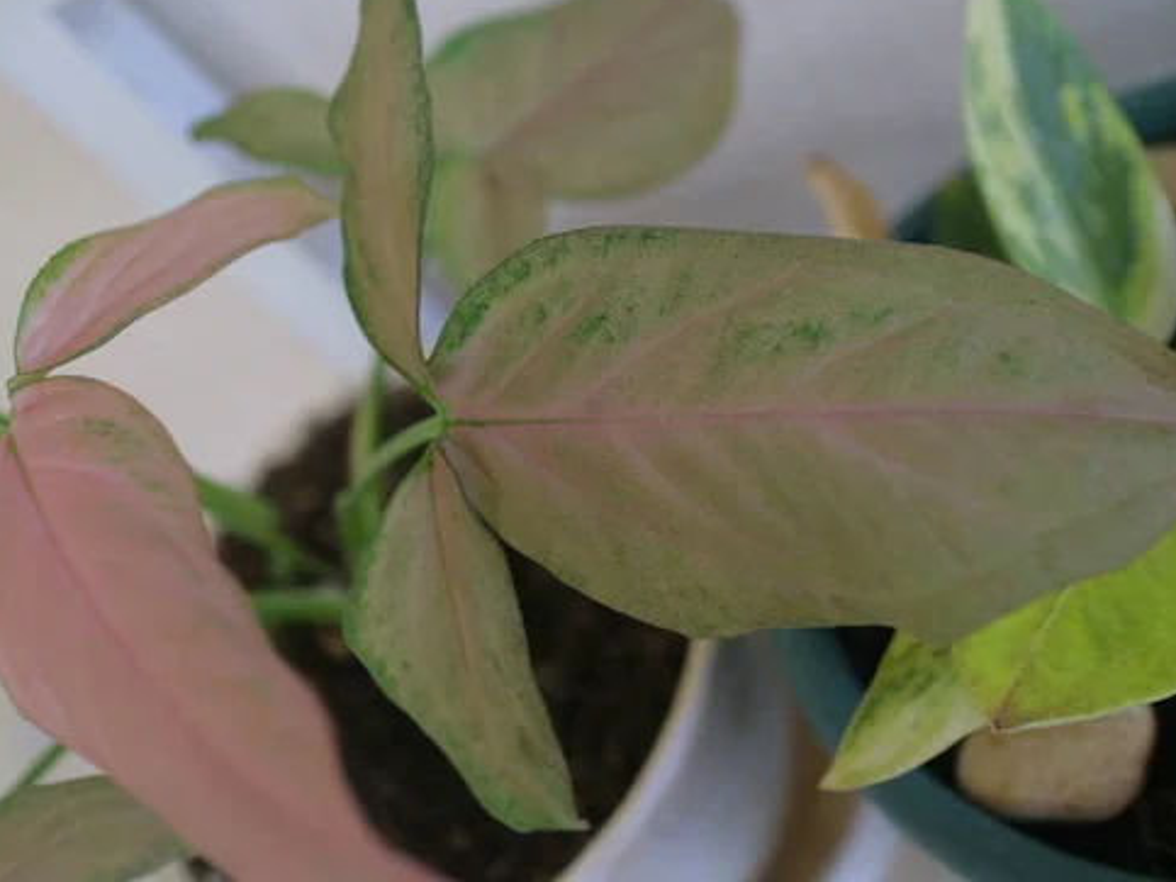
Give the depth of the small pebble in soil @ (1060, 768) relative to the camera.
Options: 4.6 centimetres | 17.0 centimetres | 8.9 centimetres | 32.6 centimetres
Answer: 32.6 centimetres
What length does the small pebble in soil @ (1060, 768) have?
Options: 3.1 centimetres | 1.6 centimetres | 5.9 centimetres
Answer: 3.1 centimetres
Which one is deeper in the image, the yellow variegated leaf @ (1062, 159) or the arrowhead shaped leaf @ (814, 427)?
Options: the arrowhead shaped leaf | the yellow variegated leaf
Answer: the yellow variegated leaf
